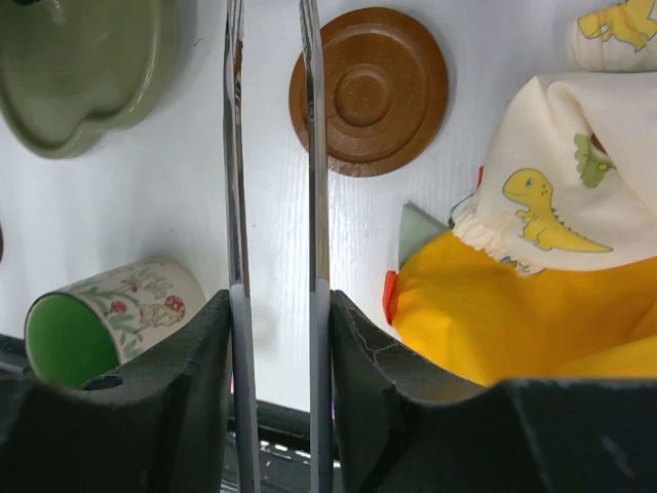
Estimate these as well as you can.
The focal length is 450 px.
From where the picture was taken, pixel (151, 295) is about 34.0 centimeters away.
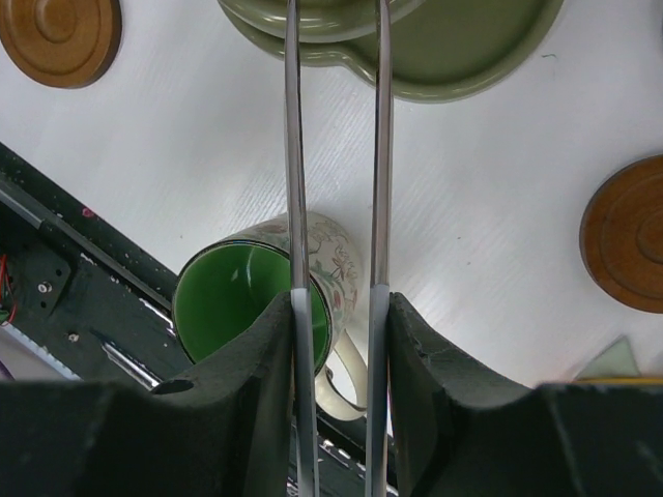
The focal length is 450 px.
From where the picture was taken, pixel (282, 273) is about 34.1 centimeters away.
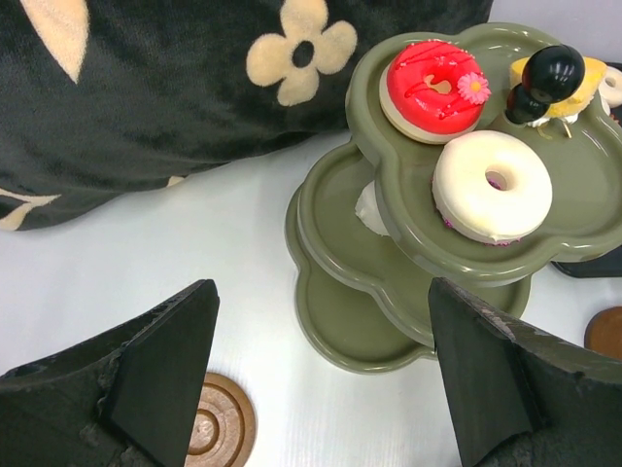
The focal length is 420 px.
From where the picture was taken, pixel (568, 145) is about 27.7 centimeters away.
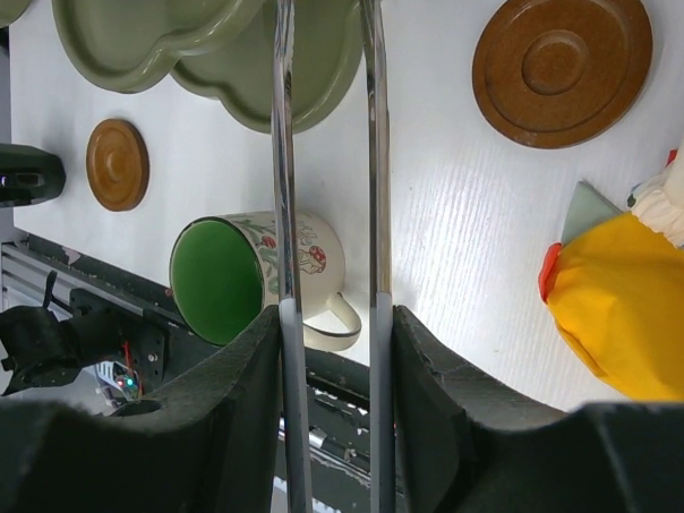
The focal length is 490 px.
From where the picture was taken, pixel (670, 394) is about 23.8 centimeters away.
